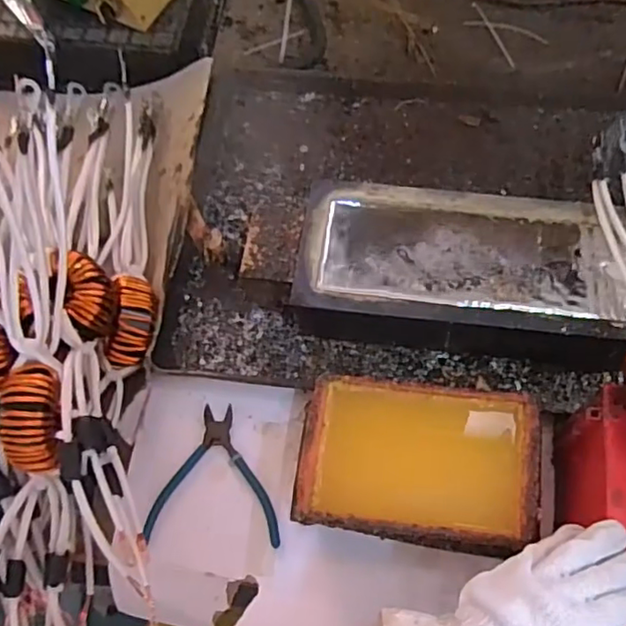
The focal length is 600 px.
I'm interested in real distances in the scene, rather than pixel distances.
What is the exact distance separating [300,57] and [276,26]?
61 mm

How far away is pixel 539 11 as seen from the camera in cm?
81.4

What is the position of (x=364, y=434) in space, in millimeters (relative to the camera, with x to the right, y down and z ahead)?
(47, 110, 523)

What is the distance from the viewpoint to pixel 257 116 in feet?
2.520

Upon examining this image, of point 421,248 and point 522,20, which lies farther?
point 522,20

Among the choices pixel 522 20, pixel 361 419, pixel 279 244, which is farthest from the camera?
pixel 522 20

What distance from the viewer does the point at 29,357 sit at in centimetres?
51.7

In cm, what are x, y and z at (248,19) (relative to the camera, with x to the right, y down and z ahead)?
(-7.7, -36.8, 85.4)

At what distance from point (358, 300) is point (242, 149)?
0.942ft

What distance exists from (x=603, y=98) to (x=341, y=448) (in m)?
0.551

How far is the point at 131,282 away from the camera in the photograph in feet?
2.050

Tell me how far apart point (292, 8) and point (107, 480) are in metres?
0.648

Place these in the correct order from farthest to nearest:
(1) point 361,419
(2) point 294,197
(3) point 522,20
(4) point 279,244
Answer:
1. (3) point 522,20
2. (2) point 294,197
3. (4) point 279,244
4. (1) point 361,419

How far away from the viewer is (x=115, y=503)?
0.506m

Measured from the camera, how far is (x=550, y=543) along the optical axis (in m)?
0.408

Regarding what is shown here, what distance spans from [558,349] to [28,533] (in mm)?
525

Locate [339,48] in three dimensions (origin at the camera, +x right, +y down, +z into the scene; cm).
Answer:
(3.9, -32.7, 82.1)

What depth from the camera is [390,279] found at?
1.842 feet

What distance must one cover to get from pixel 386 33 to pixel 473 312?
1.500 feet

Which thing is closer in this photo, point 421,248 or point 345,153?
point 421,248

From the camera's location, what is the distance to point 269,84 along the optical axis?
0.781 metres

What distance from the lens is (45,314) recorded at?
535mm

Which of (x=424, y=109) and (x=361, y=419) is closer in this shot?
(x=361, y=419)
